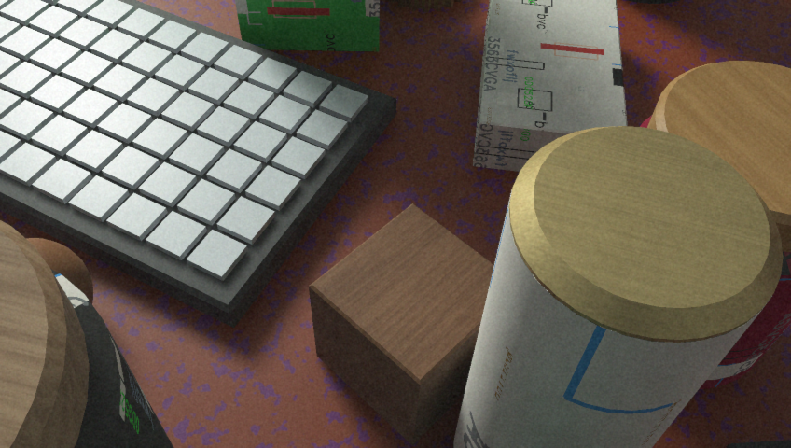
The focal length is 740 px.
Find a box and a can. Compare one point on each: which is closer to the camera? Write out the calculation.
Box: at (546, 77), depth ≈ 32.6 cm
Can: at (615, 290), depth ≈ 13.1 cm
Comparison: 13.1 < 32.6
Closer to the camera: can
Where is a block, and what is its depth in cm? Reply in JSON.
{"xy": [403, 319], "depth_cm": 22.5}
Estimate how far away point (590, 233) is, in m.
0.139
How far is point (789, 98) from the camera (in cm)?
21.8
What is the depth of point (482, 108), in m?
0.313
